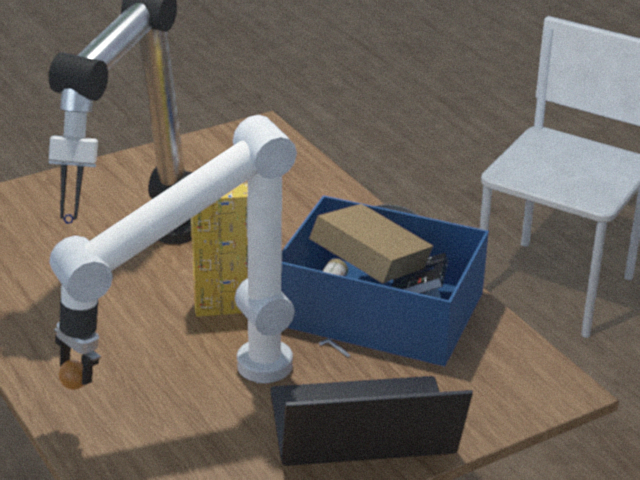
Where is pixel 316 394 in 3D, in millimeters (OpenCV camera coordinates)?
(-7, 322, 3001)

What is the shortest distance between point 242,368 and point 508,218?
2.289 meters

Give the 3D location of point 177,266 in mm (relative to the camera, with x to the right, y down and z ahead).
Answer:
(-337, 63, 3411)

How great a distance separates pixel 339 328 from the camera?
316.0 centimetres

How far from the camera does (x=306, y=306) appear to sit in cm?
316.2

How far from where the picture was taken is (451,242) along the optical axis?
3296 mm

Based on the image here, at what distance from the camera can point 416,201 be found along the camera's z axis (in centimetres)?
524.0

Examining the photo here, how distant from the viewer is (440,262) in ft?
10.610

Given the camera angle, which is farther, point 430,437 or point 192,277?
point 192,277

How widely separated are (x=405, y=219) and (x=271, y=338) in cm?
48.9

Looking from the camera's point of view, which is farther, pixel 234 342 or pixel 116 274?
pixel 116 274

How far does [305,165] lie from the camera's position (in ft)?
12.531

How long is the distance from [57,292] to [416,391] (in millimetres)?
881

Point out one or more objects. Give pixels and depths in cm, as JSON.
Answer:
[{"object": "laptop", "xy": [367, 420], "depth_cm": 273.1}]

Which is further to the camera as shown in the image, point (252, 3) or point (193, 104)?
point (252, 3)

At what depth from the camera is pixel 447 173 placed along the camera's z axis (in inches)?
213.08

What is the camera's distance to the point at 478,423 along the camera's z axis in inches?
116.17

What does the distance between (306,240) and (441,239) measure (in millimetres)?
309
